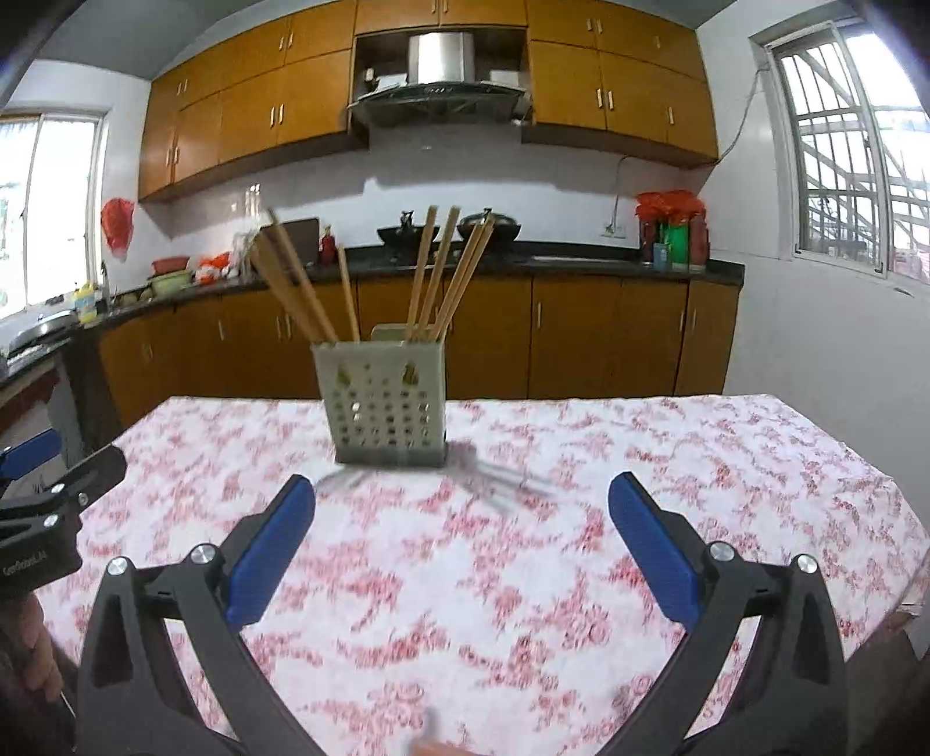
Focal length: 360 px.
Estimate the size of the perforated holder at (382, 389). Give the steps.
Actual size ≈ 15.5 cm
Edges: (378, 325), (379, 465)
Apparent size = √((379 - 378)² + (465 - 325)²) = 140 px
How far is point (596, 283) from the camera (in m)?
1.461
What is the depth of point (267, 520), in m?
0.080
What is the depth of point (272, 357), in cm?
157.6
